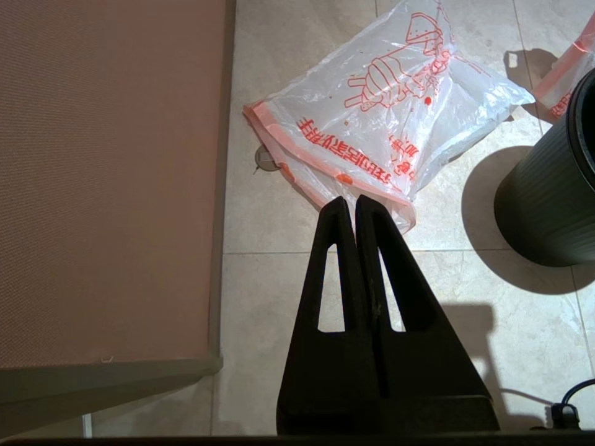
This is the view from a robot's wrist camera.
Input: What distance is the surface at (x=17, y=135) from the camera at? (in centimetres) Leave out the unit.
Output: 23.9
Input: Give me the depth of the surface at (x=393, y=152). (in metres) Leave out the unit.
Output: 0.711
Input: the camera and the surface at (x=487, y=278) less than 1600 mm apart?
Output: Yes
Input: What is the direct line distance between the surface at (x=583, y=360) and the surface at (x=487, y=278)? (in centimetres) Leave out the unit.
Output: 19.6
